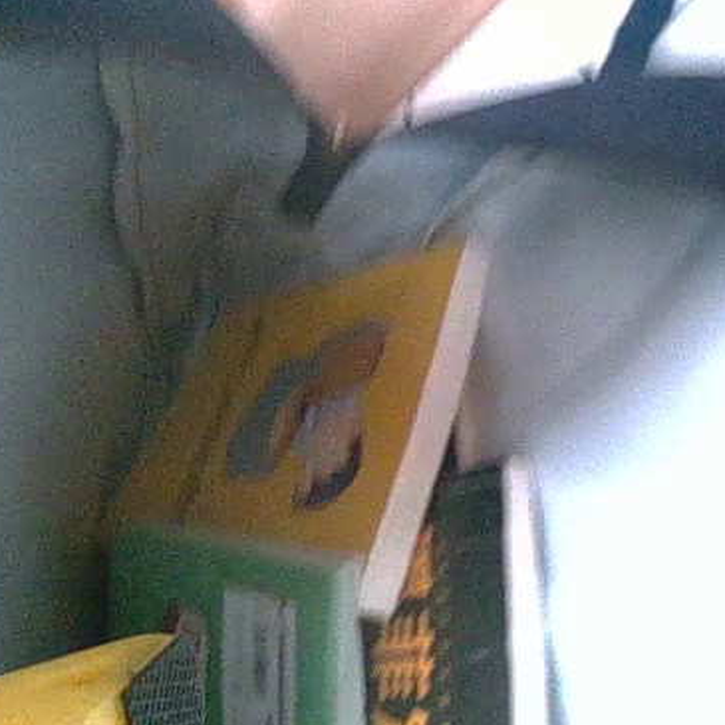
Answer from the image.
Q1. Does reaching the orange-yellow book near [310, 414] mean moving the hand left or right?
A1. Left

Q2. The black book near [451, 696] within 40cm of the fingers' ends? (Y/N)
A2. Y

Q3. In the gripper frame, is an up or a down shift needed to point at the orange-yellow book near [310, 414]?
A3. Down

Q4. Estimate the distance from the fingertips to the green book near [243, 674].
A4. 22cm

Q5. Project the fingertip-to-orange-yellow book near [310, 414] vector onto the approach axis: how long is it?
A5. 22cm

